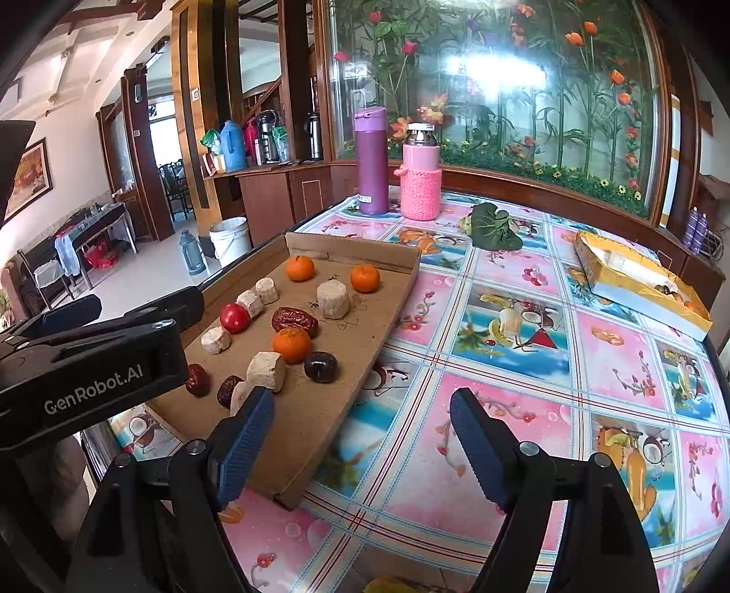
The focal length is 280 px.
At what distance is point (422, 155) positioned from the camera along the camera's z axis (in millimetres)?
429

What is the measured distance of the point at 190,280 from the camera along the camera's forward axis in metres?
1.93

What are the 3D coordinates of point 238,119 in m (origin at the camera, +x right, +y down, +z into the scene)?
(-0.954, -1.529, 1.651)

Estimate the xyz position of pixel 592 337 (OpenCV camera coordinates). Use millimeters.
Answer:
(266, 26, 238)

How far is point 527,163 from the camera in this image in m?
1.01

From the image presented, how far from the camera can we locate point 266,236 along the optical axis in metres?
1.71

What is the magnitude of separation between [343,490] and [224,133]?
1.93 metres

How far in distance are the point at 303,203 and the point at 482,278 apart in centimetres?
139.9

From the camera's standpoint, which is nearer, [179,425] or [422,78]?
[179,425]

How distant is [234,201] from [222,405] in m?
2.17

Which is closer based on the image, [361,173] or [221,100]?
[361,173]

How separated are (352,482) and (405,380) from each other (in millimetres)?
95

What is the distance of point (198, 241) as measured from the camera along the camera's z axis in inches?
80.91

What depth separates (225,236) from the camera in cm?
171.9

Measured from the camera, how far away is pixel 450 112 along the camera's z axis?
1.04 metres

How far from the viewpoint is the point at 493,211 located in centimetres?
40.1

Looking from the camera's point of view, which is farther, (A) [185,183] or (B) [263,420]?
(A) [185,183]

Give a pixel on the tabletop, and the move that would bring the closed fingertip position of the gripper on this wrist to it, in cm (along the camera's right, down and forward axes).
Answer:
(525, 365), offset (15.0, 1.0, 9.4)
